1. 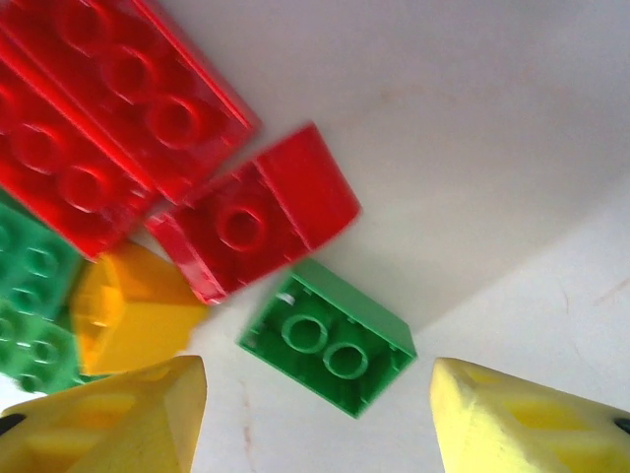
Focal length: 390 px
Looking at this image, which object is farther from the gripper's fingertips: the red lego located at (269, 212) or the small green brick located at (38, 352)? the small green brick
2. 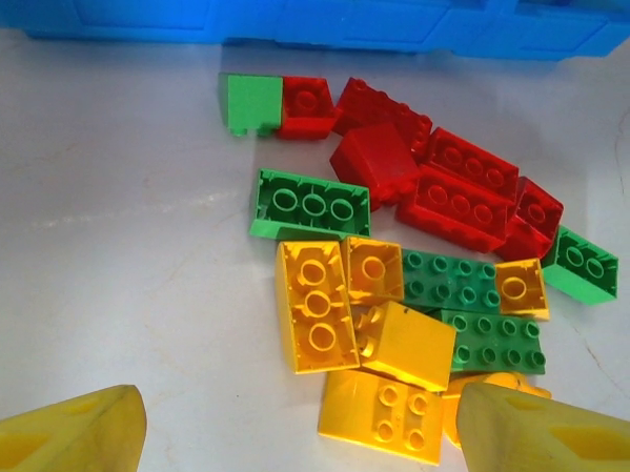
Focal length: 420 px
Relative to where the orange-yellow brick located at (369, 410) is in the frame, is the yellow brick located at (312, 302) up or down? up
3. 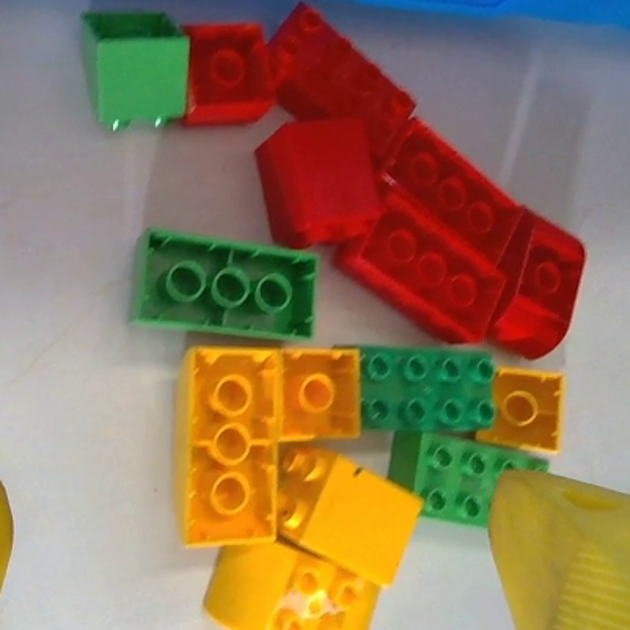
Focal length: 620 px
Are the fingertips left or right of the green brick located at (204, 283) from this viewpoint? right
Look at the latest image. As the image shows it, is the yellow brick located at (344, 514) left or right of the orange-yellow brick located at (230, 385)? right
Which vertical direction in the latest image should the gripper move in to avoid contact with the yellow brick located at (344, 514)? up
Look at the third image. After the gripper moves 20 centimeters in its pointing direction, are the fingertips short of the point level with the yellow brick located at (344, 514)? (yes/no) no
